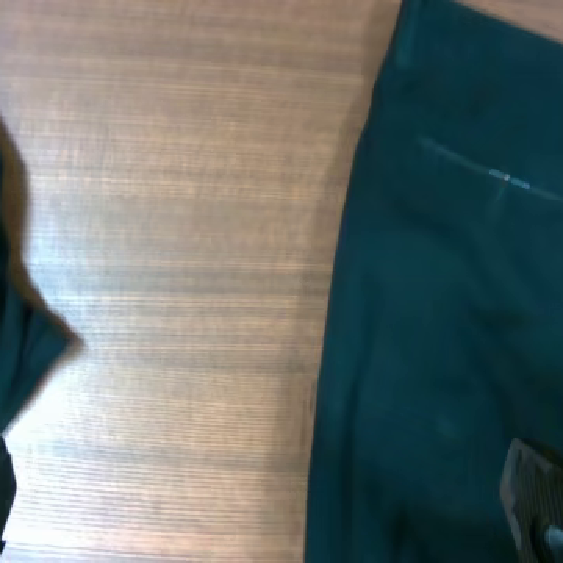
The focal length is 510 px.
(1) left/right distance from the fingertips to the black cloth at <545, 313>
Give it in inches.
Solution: Approximately 7 in right.
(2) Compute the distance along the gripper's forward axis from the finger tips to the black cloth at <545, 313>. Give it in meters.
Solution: I'd say 0.19 m.
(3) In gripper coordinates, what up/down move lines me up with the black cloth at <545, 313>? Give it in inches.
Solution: It's 3 in down.
